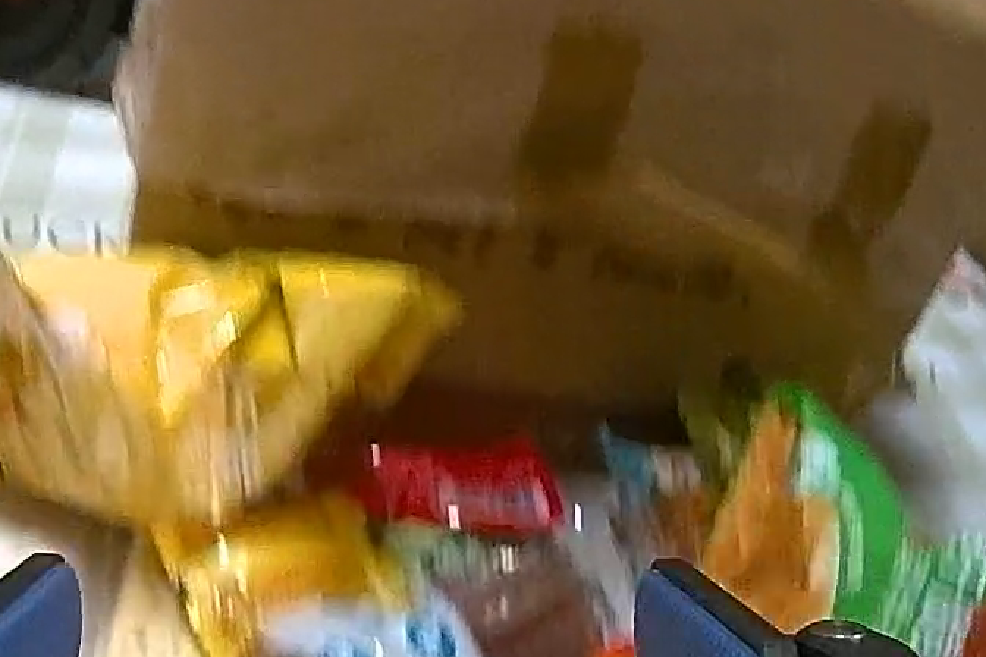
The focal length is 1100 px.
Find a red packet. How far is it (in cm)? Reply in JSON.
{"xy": [465, 484], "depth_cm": 35.6}
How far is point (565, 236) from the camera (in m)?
0.34
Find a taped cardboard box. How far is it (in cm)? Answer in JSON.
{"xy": [524, 59], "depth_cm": 30.1}
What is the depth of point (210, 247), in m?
0.33
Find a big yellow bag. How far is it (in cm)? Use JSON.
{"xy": [187, 382], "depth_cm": 26.4}
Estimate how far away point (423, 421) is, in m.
0.38
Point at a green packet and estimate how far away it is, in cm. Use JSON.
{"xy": [832, 499], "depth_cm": 28.3}
